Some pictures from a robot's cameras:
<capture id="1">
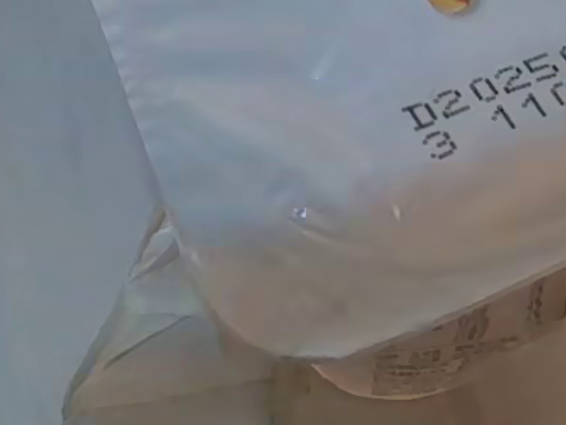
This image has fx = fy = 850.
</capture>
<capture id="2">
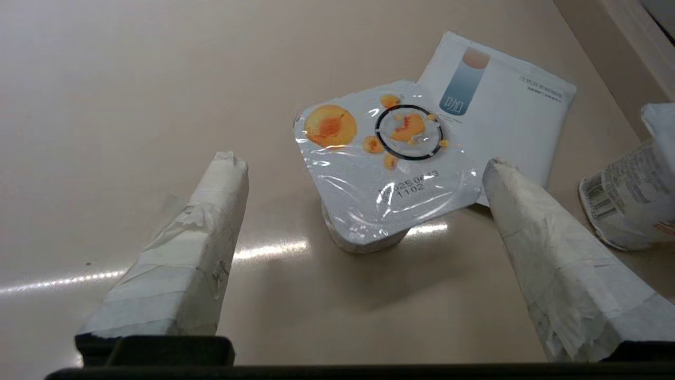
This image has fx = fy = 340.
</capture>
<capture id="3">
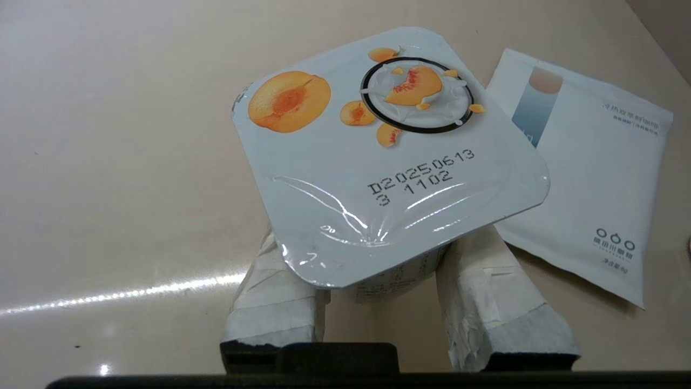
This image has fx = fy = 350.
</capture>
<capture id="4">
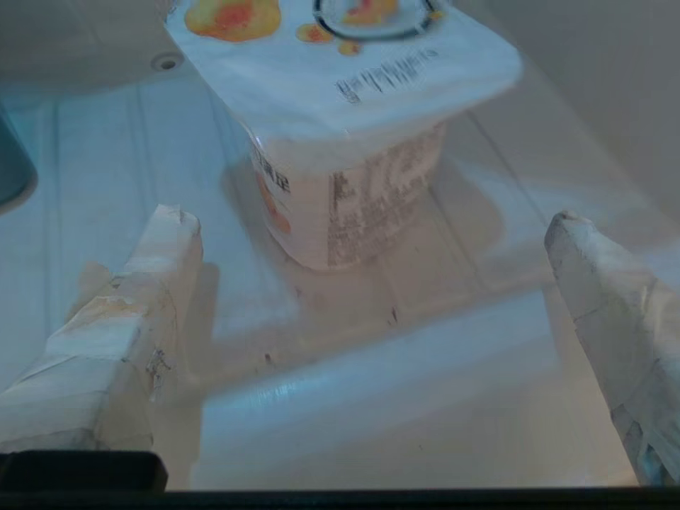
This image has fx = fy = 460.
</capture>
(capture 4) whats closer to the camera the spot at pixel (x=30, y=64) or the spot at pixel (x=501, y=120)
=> spot at pixel (x=501, y=120)
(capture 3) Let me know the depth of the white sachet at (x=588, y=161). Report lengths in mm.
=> 177
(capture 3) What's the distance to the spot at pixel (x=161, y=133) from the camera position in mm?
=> 192
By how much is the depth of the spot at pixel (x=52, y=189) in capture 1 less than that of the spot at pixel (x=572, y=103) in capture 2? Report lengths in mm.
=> 84
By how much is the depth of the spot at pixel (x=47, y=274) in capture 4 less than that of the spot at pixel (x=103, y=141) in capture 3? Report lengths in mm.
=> 48
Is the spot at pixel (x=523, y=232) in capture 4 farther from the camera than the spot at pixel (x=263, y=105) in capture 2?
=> no
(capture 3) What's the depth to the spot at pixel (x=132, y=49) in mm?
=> 220
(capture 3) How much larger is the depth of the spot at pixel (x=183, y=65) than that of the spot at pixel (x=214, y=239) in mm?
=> 50
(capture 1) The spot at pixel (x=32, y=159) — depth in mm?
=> 150
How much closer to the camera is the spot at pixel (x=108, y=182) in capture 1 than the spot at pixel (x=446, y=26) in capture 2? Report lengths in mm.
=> 112
